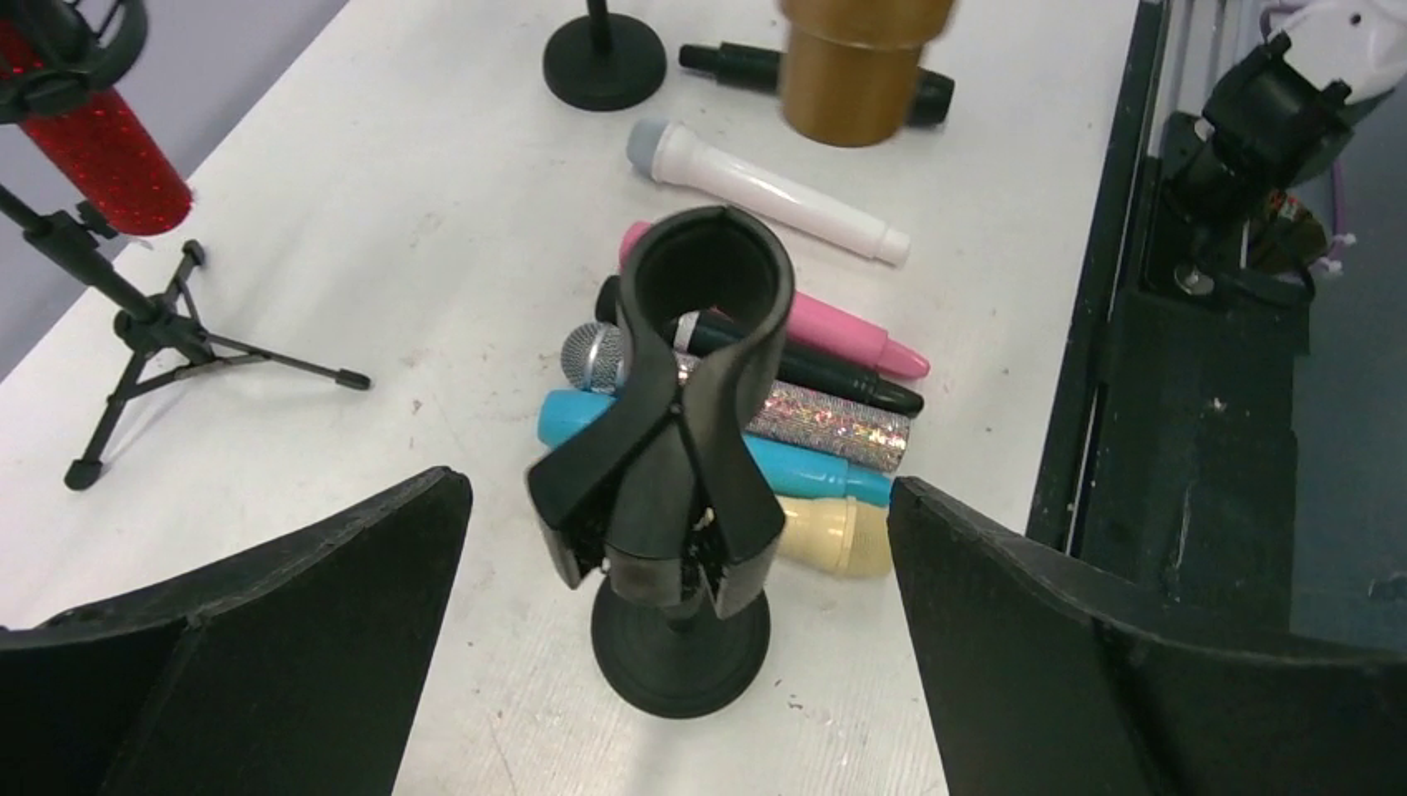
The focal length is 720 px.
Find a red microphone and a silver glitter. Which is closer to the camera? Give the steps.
Red microphone: pixel (95, 141), depth: about 30.2 cm
Silver glitter: pixel (808, 418), depth: about 47.0 cm
Comparison: 30.2 < 47.0
Closer to the camera: red microphone
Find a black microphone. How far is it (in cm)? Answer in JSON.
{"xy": [705, 332], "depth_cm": 49.7}
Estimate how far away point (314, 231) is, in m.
0.564
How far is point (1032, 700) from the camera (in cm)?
8.4
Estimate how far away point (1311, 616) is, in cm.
45.4
